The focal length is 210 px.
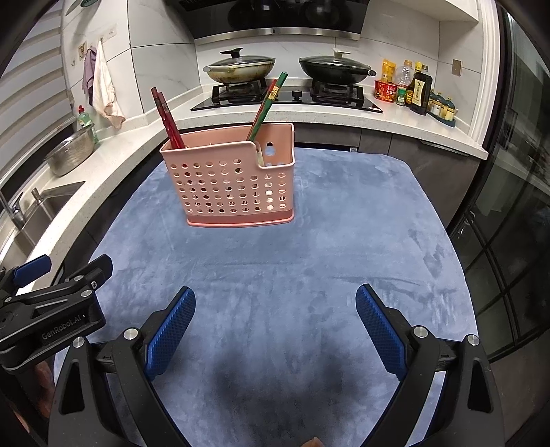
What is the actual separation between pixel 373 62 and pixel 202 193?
1.218 m

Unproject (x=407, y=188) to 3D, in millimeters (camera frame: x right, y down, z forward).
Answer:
(292, -94, 404)

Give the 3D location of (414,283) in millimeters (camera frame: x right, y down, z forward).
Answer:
(201, 77, 257)

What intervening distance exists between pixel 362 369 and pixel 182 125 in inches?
33.33

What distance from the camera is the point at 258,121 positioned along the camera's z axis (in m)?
0.250

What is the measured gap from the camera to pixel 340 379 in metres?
0.187

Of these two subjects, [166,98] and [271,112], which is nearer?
[271,112]

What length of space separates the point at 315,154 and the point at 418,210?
27.7cm

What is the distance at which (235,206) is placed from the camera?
1.042 ft

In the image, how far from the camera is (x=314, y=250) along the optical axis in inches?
12.14

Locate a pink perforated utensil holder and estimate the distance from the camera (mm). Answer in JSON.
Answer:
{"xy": [234, 182], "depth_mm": 284}

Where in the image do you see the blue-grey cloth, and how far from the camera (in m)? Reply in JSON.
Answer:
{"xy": [293, 258], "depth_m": 0.301}

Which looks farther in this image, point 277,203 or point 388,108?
point 388,108

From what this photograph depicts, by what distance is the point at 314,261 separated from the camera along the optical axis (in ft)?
0.968

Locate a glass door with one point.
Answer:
(508,240)

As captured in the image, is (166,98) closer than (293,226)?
No

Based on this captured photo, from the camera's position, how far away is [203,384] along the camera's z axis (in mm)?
186

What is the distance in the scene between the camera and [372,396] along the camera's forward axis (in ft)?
0.544

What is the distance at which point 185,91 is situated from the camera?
883mm

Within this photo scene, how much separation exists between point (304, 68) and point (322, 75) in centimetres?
10.5
